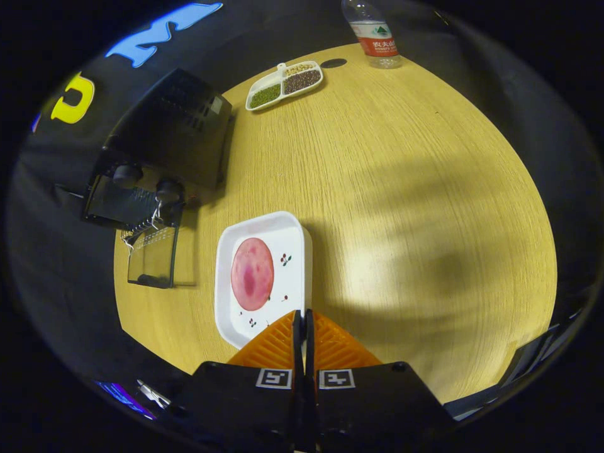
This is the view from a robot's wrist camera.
Of the white divided dish at pixel (284, 85) and the white square plate at pixel (285, 296), the shallower in depth is the white square plate.
The table at pixel (404, 207) is at a depth of 16.4 cm.
The scene depth at the surface at (234, 272) is 21.7 cm.
Of the black toaster oven at pixel (168, 135) and the surface at (343, 115), the shallower in depth is the black toaster oven at pixel (168, 135).
The distance between the lens and the surface at (199, 194) is 27.8 cm.
Comparing the surface at (457, 187) with the surface at (247, 251), the object at greater depth is the surface at (247, 251).
The range from the camera to the surface at (403, 121) is 18.8 cm.
